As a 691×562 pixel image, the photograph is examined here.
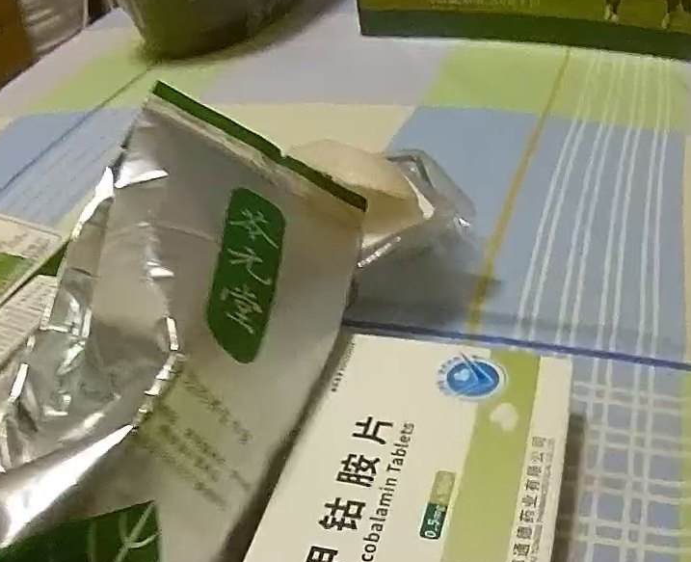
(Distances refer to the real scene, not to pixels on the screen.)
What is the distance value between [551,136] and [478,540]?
0.247m

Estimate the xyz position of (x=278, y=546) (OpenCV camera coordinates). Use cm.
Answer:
(-1.6, 6.1, 16.1)

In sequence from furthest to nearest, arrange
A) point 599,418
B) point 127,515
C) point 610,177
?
point 610,177 → point 599,418 → point 127,515

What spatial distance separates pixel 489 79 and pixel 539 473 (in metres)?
0.297

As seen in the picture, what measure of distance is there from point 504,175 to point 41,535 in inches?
10.06

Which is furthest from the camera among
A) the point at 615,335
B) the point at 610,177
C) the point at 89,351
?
the point at 610,177

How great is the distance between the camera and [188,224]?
184mm

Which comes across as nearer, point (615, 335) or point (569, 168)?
point (615, 335)

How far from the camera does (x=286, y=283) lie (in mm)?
195

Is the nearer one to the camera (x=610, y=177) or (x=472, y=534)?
(x=472, y=534)

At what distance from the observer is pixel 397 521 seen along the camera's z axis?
16.3 cm

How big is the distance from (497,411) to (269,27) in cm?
43.1

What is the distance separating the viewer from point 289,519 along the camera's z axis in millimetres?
166

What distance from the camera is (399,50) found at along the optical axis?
1.518 feet

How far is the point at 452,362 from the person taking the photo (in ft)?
0.669

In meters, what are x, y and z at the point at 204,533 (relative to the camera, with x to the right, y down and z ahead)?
(-0.032, 0.056, 0.154)

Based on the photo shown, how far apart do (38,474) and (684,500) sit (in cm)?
16.9

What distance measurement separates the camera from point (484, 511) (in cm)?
16.2

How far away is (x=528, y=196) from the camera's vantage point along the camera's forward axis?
1.016 ft

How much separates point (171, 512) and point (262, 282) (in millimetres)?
65

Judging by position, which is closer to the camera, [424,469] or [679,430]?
[424,469]

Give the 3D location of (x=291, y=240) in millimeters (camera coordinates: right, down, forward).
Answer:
(-15, -12, 205)

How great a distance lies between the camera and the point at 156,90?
218 mm
